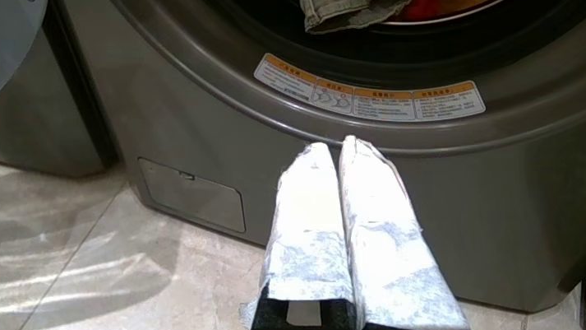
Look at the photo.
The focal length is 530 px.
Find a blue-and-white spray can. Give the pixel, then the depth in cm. No blue-and-white spray can in this image
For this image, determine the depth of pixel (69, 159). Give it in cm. 85.4 cm
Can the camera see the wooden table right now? No
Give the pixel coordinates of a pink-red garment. (422, 4)
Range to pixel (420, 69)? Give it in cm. 51.4 cm
